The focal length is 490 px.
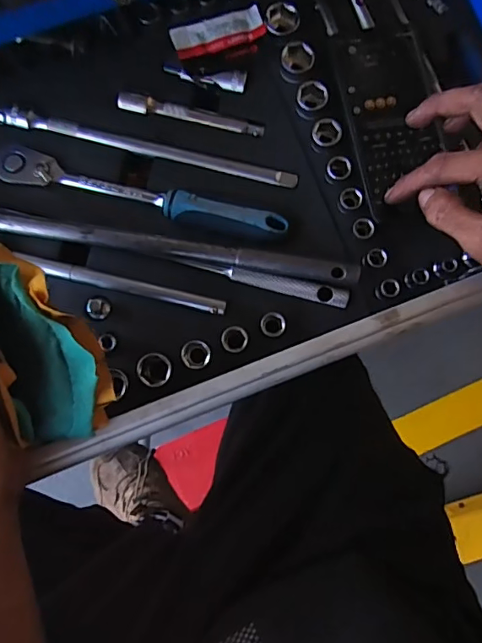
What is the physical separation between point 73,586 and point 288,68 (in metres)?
0.457

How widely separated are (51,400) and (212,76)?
29.8 cm

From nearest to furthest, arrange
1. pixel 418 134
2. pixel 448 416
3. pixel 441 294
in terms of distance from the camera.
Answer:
1. pixel 441 294
2. pixel 418 134
3. pixel 448 416

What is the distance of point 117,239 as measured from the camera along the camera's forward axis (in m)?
0.388

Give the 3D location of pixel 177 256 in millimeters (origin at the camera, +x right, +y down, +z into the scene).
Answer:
(-51, -52, 391)

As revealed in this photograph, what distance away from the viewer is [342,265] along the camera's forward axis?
1.260ft

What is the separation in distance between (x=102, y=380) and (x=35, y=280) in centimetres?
7.3

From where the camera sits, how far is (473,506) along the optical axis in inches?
44.16

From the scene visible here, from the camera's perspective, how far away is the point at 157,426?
354 millimetres

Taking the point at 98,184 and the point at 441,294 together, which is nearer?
the point at 441,294

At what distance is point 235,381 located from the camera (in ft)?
1.156

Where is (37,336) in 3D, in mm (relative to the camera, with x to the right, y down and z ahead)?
(-124, 9, 299)

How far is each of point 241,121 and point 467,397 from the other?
43.20 inches

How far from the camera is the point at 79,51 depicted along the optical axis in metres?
0.434

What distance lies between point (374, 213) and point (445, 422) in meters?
1.070

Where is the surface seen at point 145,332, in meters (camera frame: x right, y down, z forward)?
(-0.074, 0.008, 0.381)

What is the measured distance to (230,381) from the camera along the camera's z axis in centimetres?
35.3

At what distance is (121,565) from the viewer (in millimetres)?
409

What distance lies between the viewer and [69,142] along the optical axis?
0.412 m

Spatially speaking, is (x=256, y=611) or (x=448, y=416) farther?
(x=448, y=416)

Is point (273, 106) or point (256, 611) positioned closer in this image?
point (256, 611)

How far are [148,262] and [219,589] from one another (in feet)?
0.886

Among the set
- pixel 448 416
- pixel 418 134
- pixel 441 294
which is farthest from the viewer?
pixel 448 416
